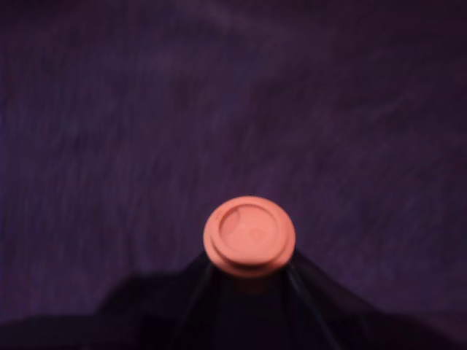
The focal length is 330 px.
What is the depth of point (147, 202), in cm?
16.4
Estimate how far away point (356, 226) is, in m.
0.168
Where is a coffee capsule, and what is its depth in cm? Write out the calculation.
Pixel: (249, 235)
Endpoints: (203, 237), (295, 237)
Size in pixels = 295 - 203 = 92 px
Actual size ≈ 2.7 cm
Distance from the camera = focal length × actual size / size in pixels = 330 × 2.7 / 92 = 9.7 cm
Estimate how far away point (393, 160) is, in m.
0.195
